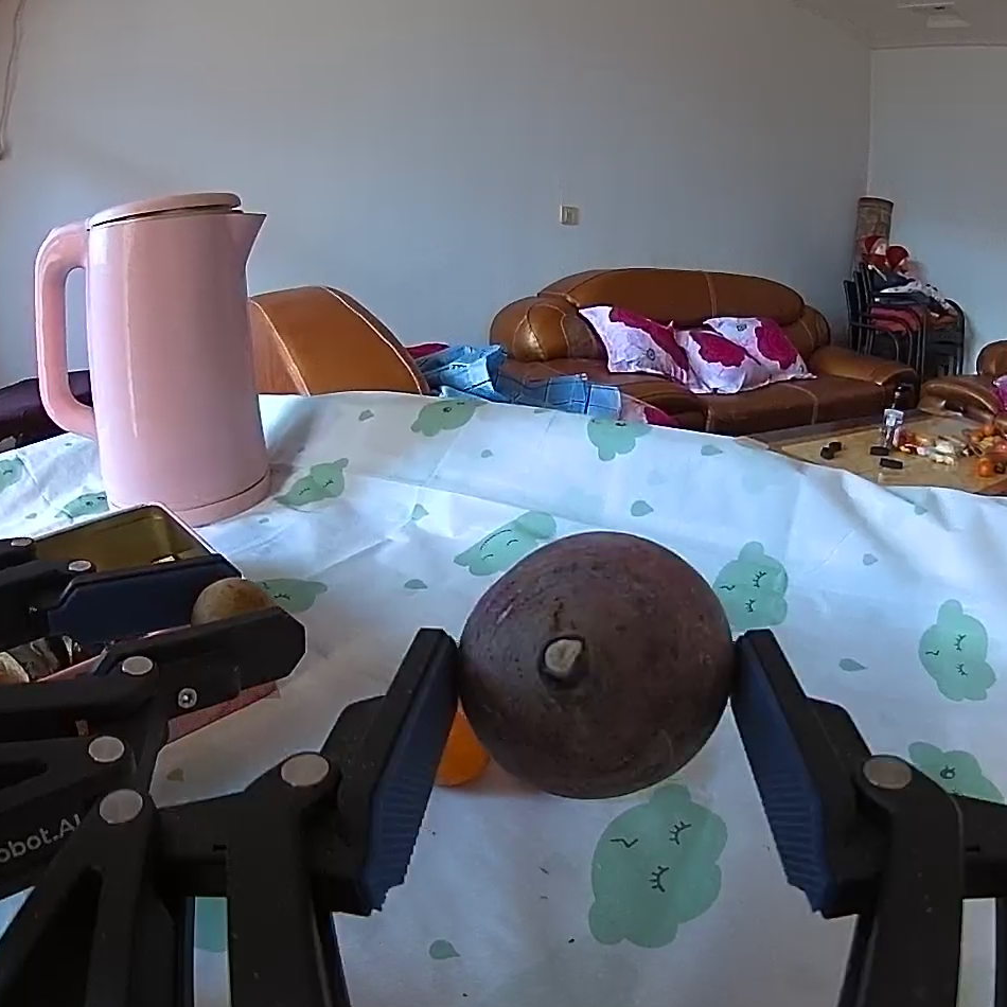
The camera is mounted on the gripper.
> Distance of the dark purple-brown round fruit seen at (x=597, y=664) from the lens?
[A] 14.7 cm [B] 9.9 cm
[B]
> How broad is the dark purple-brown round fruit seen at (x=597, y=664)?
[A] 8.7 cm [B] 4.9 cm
[B]
